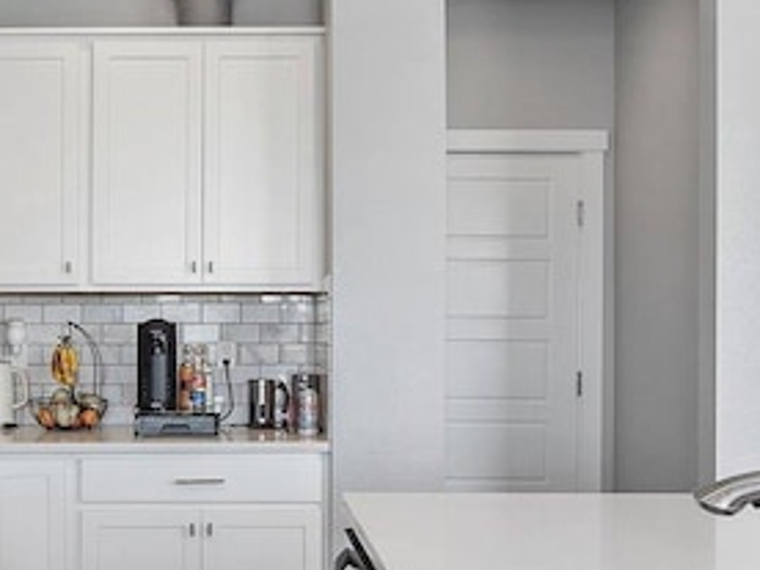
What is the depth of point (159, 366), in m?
3.994
